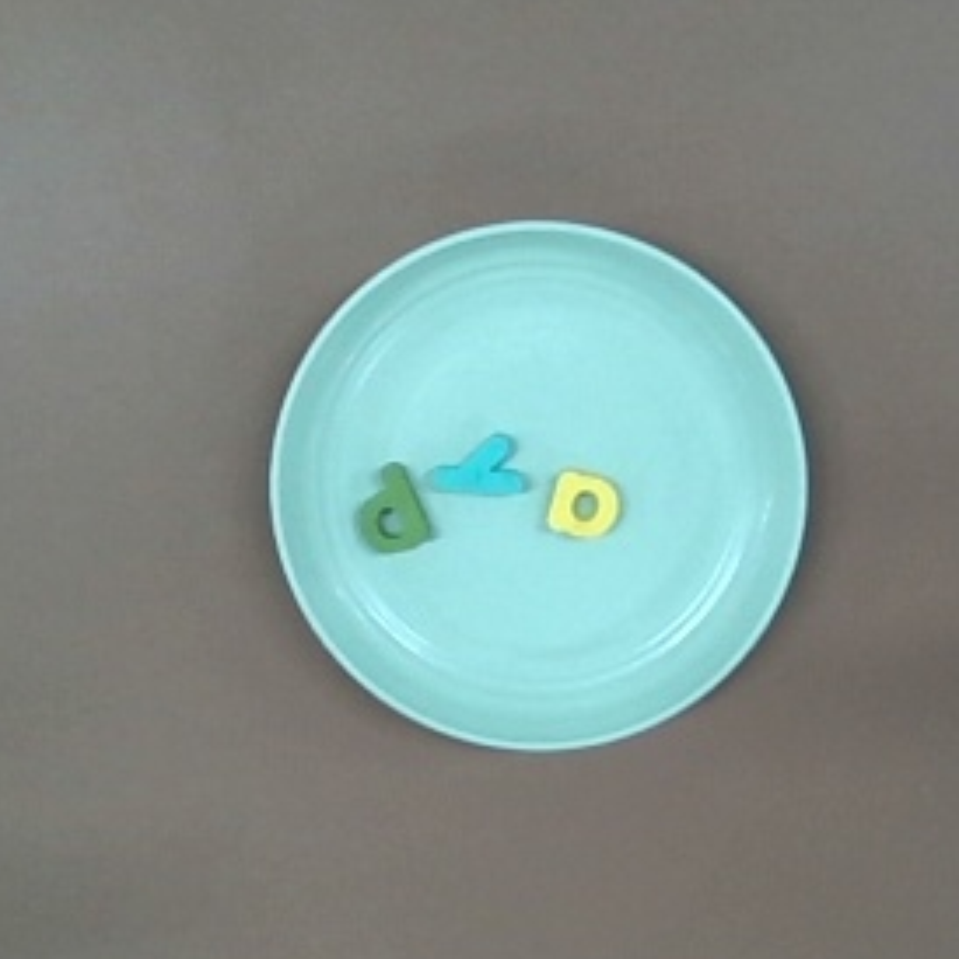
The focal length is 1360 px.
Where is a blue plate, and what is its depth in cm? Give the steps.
Location: (540, 481)
Edge pixels: (351, 299), (727, 675)
Size in pixels = sqrt((727 - 351)^2 + (675 - 299)^2) = 532 px
Real size ≈ 19.8 cm
Distance = focal length * real size / size in pixels = 1360 * 19.8 / 532 = 50.6 cm
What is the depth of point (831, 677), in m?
0.543
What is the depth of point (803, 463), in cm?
52.4
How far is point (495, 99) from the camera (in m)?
0.495
